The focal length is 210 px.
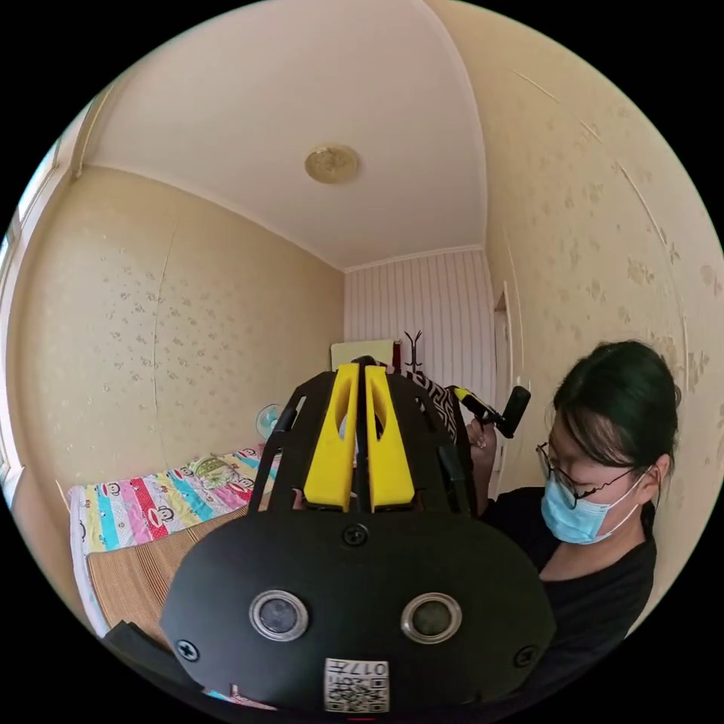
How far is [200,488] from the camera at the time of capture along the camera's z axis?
1242 millimetres

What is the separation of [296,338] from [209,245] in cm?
161.0

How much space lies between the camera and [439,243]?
2.821m

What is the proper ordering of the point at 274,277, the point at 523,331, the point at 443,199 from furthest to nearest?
the point at 274,277 > the point at 443,199 > the point at 523,331

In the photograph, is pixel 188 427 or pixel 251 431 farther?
pixel 251 431

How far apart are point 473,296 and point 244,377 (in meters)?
3.222

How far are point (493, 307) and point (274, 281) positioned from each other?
3034 mm

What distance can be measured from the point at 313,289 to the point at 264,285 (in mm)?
897

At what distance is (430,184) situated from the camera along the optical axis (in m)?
1.655

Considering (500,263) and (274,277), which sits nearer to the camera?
(500,263)

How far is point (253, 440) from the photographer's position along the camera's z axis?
220.1cm

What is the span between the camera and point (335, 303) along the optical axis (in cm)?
355.2

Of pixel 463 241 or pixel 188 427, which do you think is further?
pixel 463 241

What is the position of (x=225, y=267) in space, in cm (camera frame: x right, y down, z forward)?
(-151.1, -110.0, 186.5)

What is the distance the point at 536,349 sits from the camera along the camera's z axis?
116.8 cm

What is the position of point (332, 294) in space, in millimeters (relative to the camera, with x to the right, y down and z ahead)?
(-555, -1272, 3496)

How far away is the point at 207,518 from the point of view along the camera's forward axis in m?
0.936

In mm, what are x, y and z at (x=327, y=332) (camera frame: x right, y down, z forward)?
(-610, -596, 3389)

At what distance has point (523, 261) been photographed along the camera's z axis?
118.0 cm

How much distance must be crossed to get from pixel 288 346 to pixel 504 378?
115.59 inches

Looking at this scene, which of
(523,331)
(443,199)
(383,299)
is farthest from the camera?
(383,299)

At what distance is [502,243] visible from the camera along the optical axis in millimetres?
1613

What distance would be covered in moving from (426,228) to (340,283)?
1.816 metres
